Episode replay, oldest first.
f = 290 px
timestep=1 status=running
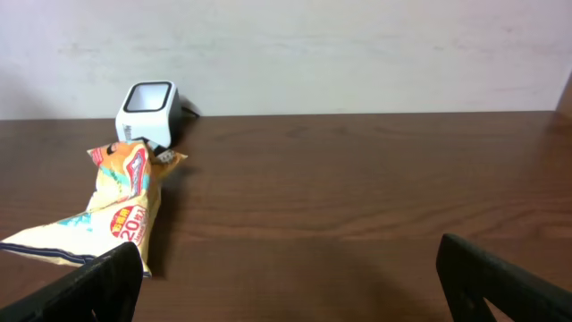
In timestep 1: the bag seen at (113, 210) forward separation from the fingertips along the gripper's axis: 16.0 centimeters
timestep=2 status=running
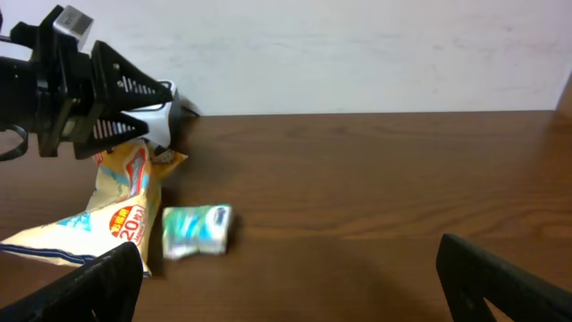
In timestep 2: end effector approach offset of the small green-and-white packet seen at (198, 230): 16.7 centimeters
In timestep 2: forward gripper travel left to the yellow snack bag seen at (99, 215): 15.6 centimeters
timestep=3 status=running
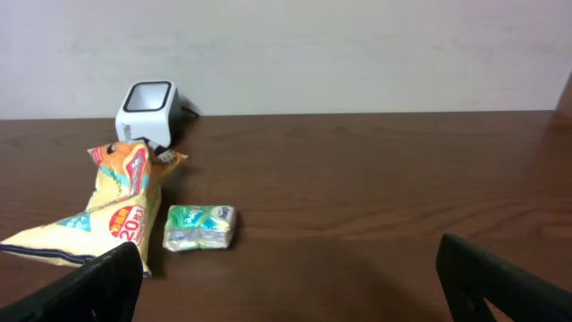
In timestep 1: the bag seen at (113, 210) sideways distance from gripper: 16.6 centimeters to the left
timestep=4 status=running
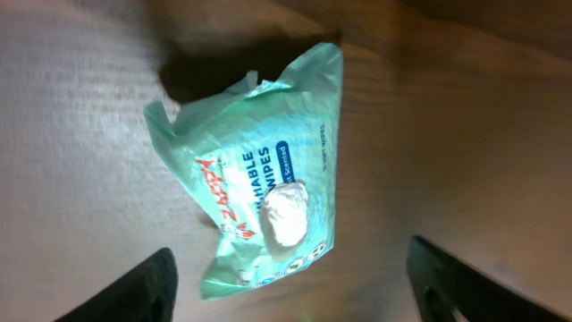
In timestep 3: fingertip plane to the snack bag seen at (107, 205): 16.7 centimeters
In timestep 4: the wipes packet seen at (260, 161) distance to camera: 10.1 centimeters
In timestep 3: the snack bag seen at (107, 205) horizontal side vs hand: left
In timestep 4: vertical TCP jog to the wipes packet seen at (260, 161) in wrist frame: 2.8 centimeters up
